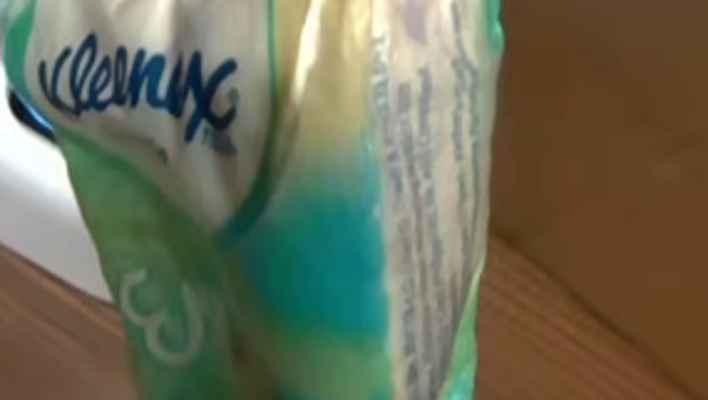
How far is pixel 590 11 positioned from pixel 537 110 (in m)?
0.059

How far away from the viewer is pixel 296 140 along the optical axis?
6.1 cm

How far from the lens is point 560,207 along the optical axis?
377mm

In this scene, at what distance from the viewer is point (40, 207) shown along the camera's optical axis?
0.874 feet

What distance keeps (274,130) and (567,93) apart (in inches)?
11.03

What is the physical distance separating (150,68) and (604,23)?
255mm

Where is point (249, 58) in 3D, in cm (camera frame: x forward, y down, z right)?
(6.1, -1.1, -0.8)

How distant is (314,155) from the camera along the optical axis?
0.061 m

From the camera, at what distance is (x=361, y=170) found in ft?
0.202

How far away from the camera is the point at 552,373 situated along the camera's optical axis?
0.405 meters

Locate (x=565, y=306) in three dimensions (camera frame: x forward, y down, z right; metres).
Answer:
(0.421, 0.056, 0.111)

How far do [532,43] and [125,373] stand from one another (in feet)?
0.671

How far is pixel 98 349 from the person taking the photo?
318 millimetres

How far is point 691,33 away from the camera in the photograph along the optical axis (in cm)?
27.3

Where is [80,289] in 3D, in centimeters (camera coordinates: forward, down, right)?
(30.8, 3.3, -10.2)

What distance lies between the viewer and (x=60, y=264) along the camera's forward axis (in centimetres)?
29.1
